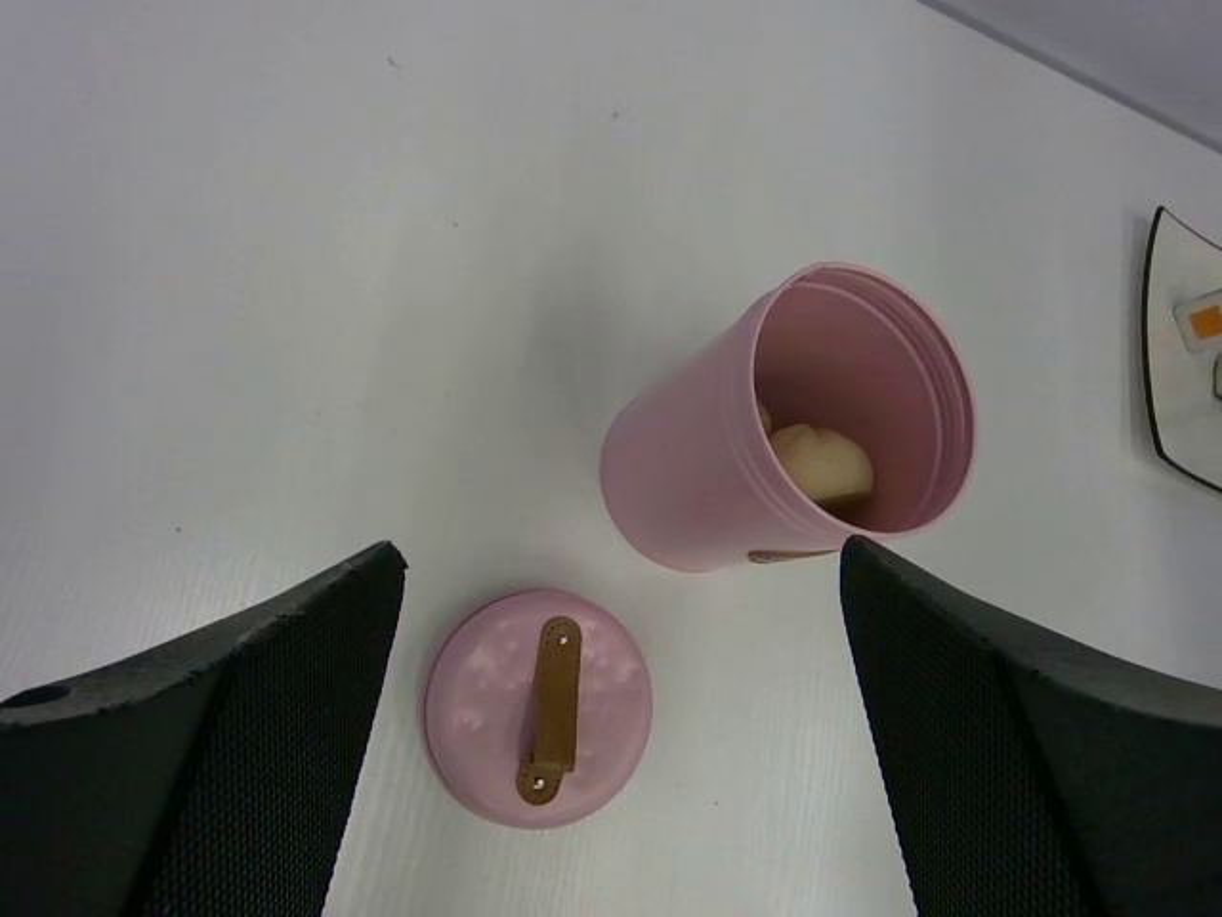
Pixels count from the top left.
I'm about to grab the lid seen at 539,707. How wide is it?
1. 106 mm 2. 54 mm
1
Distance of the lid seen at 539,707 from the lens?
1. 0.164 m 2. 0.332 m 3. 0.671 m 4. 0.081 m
2
